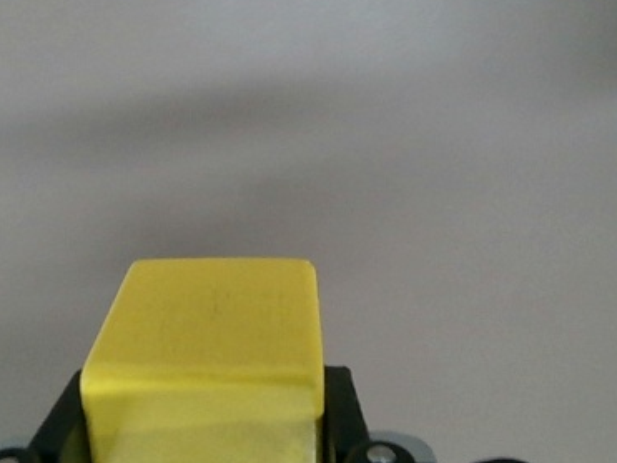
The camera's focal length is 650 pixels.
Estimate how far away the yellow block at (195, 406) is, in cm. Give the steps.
Real size ≈ 4.9 cm
Edges: (85, 406), (321, 406)
Apparent size = 321 - 85 = 236 px
Distance = focal length · real size / apparent size = 650 · 4.9 / 236 = 13.5 cm
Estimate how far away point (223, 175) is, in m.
0.406
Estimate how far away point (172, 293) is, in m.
0.158
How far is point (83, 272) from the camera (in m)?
0.423
